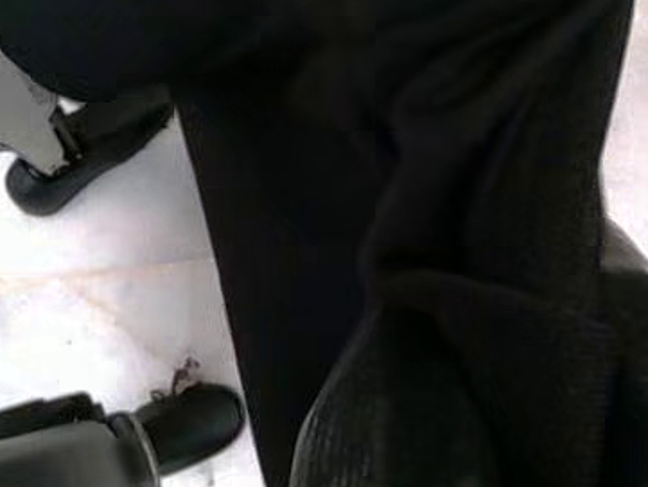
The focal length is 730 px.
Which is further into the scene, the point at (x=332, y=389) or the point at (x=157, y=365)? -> the point at (x=157, y=365)
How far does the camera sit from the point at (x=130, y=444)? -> approx. 0.404 m
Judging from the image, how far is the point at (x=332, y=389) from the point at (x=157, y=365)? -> approx. 0.707 m
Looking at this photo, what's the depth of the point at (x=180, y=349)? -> approx. 0.742 m
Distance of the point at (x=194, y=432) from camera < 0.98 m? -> yep
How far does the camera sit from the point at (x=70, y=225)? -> approx. 0.762 m
